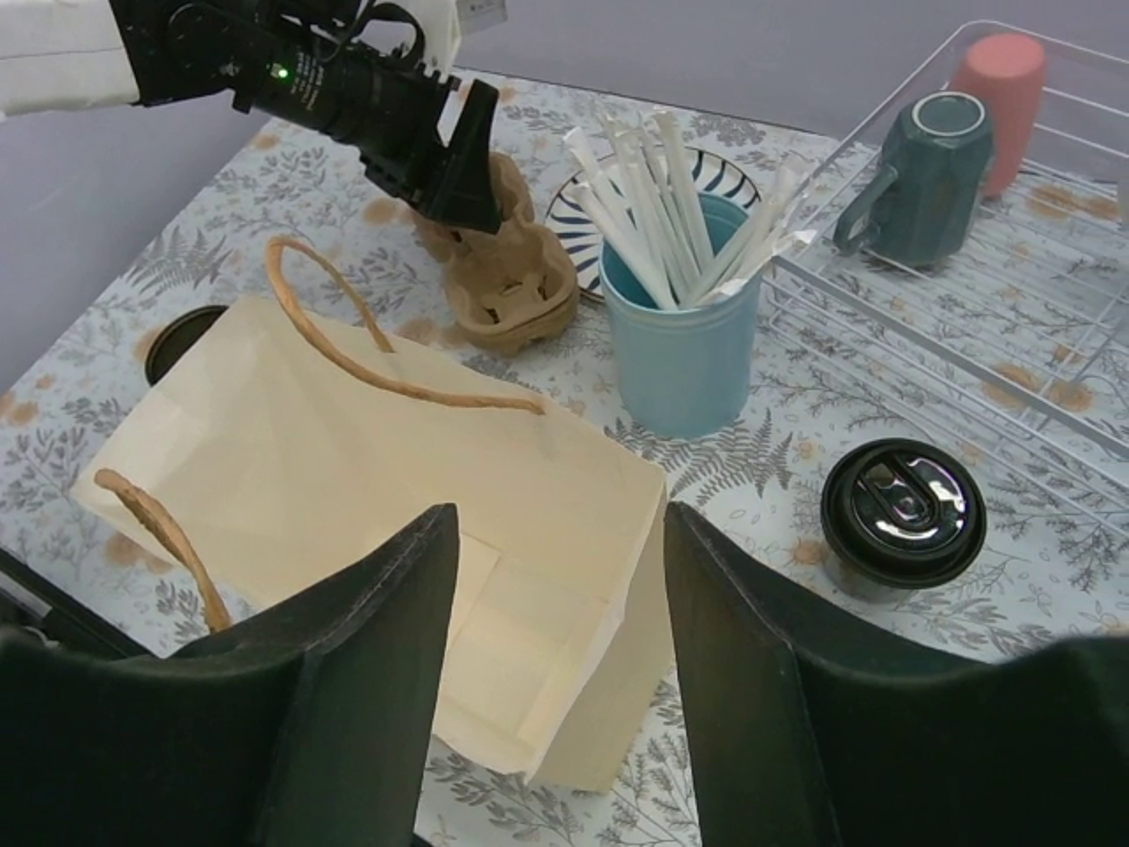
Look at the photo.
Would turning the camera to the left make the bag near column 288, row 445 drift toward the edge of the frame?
no
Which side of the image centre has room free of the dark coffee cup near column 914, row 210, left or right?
left
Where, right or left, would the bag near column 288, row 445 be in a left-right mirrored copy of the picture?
right
